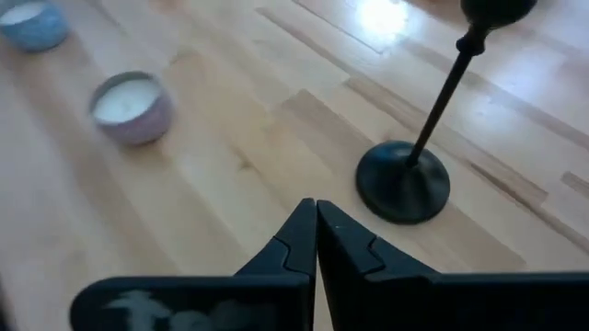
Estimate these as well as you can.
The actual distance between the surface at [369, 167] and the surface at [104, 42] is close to 327 mm.
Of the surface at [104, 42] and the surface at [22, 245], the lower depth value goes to the surface at [22, 245].
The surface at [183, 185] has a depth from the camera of 239 mm.
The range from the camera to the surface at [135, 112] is 241 mm.
